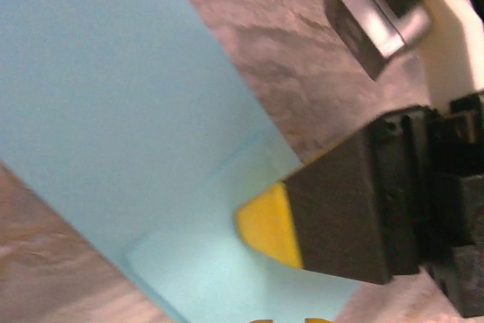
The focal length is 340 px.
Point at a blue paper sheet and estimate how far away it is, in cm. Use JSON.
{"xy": [134, 126], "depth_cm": 13.7}
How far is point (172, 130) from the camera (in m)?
0.146
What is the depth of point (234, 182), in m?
0.161
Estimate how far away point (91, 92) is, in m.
0.129
